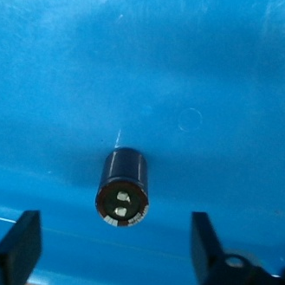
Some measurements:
fingertips to the capacitor near (122, 188), forward component along the gripper's axis only?
(1) 4 cm
(2) 3 cm
Answer:
2
wrist camera: gripper needs up or down to point at the capacitor near (122, 188)?
(1) up
(2) down
Answer:
1
